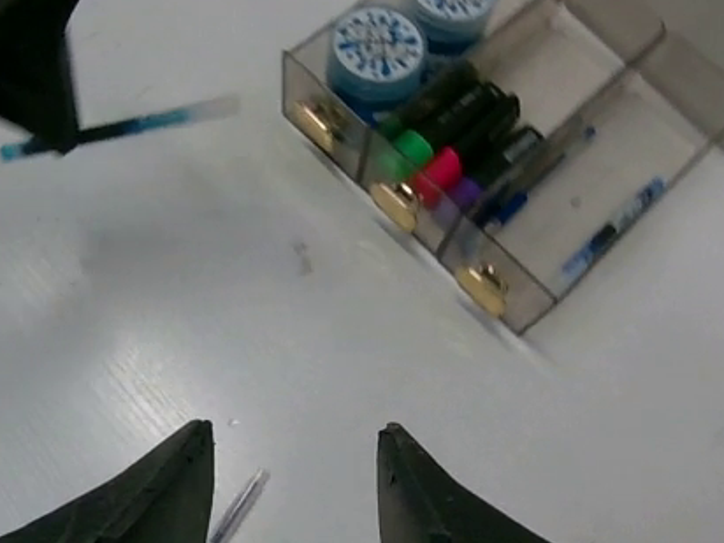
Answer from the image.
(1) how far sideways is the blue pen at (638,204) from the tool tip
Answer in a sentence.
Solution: I need to move sideways to line up with the blue pen at (638,204), and the move is 0.235 meters right.
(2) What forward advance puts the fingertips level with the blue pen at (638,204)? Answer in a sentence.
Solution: Looking down the gripper's axis, the fingertips are behind the blue pen at (638,204) by 0.321 meters.
